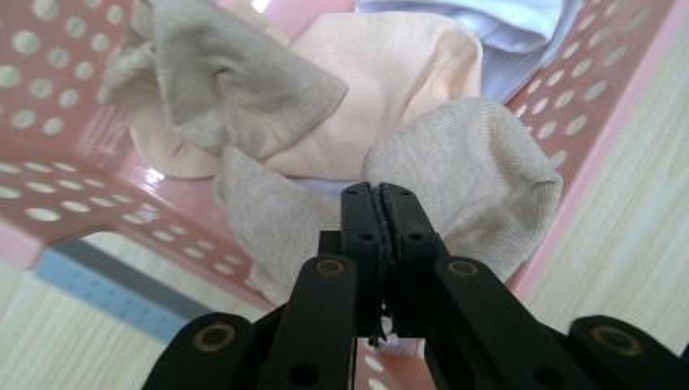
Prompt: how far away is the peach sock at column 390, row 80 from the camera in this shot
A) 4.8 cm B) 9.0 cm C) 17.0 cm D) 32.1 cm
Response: C

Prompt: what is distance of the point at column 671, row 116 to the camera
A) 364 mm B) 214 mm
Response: B

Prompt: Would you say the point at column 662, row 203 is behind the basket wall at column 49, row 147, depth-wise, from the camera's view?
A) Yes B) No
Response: A

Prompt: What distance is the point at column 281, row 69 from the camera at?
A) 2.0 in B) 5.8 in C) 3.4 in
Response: B

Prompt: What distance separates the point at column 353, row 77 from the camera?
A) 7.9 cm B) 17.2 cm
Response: B

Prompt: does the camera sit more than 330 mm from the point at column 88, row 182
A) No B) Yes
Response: A

